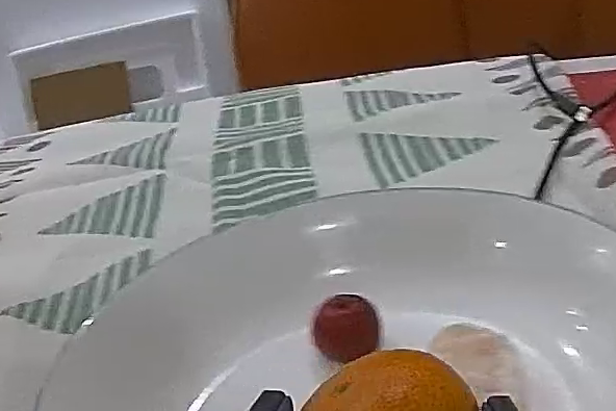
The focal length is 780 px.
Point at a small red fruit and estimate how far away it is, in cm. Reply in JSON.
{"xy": [345, 326], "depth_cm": 27.0}
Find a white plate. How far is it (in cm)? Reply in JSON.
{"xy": [578, 256], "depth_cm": 26.7}
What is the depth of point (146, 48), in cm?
166.9
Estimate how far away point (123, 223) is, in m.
0.396
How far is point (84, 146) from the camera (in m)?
0.510
